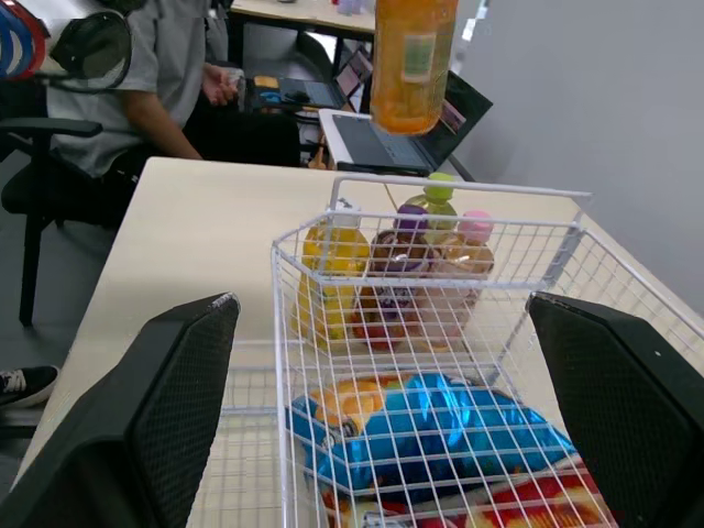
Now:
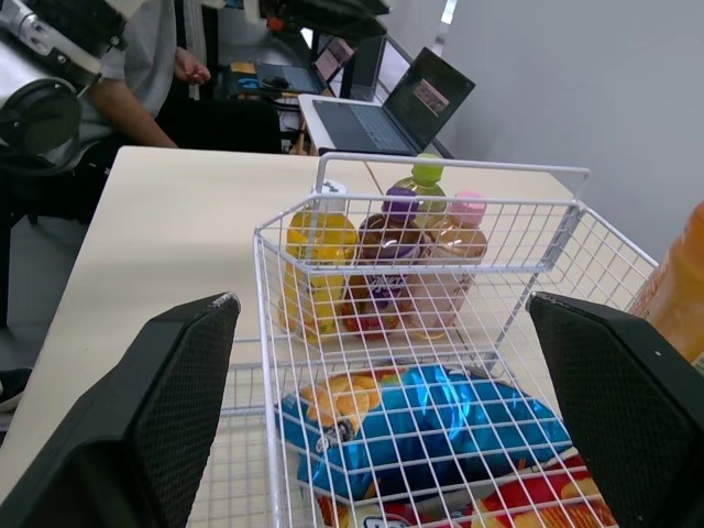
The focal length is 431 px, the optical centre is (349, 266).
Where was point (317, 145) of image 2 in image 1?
[335, 159]
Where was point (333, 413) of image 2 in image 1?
[339, 414]
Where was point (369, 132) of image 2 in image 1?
[386, 147]
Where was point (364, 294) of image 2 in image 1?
[373, 304]
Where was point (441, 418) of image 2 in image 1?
[438, 421]
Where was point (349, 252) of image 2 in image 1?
[361, 264]
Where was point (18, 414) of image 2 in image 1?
[49, 405]
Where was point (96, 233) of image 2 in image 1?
[124, 239]
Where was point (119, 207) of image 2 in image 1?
[146, 215]
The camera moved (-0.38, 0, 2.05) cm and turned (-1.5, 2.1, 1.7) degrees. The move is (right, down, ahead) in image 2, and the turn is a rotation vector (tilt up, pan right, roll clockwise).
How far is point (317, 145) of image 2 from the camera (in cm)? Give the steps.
Match in image 1: (335, 159)
Lens distortion: small
Without the rotation = (335, 159) rotated by (1.5, -2.1, -1.7) degrees = (316, 147)
Disparity in y = 147 - 145 = 2 px, too small to triangulate
Depth by eye ≈ 104.1 cm
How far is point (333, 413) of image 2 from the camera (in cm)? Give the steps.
Match in image 1: (339, 414)
Lens distortion: small
Without the rotation = (339, 414) rotated by (1.5, -2.1, -1.7) degrees = (328, 402)
Disparity in y = 402 - 413 = -11 px
Pixels from centre = 402 - 266 = 136 px
Depth = (focal length × move down - pixels from centre × move ahead) / disparity = (431 × 0 - 136 × 2.05) / (-11) = (0 - 278.8) / (-11) = -278.8 / (-11) = 25.3 cm
